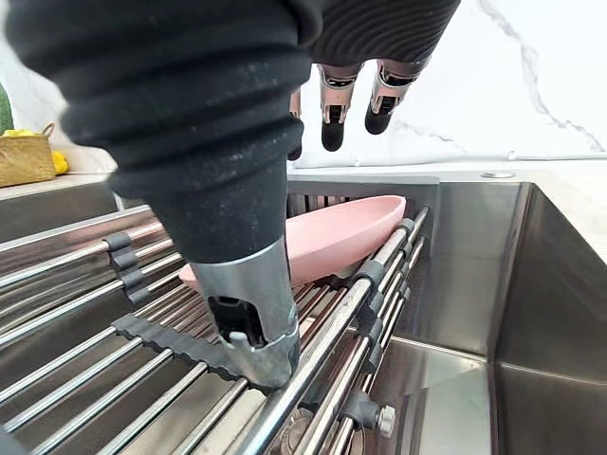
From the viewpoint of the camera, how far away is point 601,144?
0.30m

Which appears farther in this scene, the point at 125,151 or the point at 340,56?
the point at 340,56

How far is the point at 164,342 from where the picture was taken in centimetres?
17.5

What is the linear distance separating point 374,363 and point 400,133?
1.111ft

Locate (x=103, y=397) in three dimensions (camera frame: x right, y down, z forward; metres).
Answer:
(-0.102, 0.084, 0.152)

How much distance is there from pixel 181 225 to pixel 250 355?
0.04 metres

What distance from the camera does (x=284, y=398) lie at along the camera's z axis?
0.246ft

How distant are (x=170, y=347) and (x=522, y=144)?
0.42 metres

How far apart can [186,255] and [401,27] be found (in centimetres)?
7.3

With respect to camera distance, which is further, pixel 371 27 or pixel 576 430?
pixel 576 430

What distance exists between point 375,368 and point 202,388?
0.17 metres

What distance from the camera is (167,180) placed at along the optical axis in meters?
0.05

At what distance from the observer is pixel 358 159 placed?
423 mm

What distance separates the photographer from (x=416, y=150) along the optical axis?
0.39 metres

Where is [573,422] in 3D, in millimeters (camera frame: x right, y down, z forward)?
(115, 76, 115)

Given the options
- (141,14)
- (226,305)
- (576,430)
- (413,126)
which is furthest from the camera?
(413,126)

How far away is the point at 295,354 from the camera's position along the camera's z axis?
0.261ft

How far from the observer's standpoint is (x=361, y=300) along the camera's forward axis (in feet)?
0.39

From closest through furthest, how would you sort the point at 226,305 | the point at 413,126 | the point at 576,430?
the point at 226,305, the point at 576,430, the point at 413,126

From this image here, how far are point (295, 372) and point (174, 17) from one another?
8.1cm

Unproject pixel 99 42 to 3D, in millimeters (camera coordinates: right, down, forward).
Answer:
(-26, -26, 38)

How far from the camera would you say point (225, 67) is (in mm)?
43

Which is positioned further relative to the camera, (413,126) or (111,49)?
(413,126)
